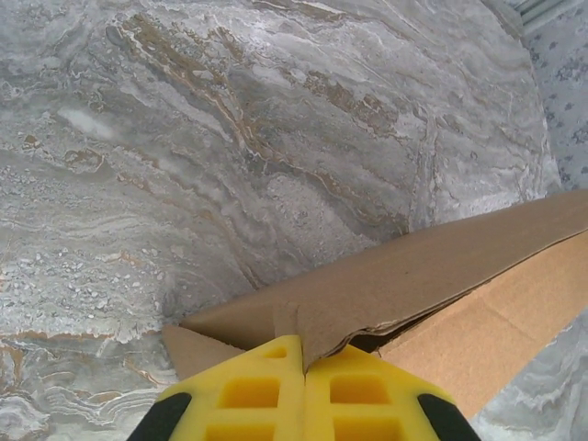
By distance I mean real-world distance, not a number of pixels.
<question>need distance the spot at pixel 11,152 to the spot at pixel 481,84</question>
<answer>about 54.8 cm</answer>
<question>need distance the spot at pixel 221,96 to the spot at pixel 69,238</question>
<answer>about 15.6 cm</answer>
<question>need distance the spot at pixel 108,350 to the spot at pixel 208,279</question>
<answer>about 7.6 cm</answer>
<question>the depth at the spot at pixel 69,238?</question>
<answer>about 22.2 cm</answer>
